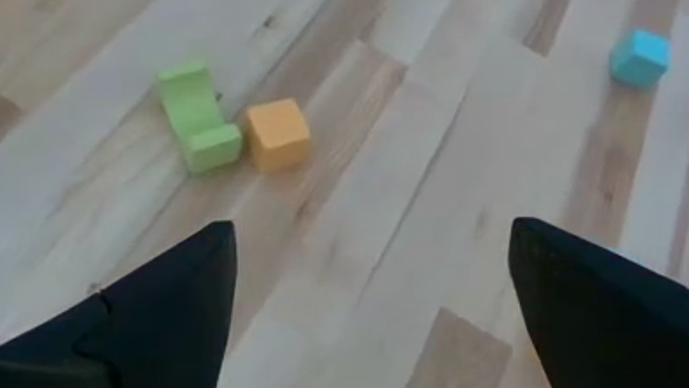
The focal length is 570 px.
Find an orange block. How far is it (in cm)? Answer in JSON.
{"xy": [274, 120], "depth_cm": 33.1}
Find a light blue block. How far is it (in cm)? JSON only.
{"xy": [638, 59], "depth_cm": 43.0}
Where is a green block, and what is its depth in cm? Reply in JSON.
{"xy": [207, 134], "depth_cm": 31.9}
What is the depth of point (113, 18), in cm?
38.2
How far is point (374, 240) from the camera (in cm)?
34.0
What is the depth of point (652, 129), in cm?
43.1
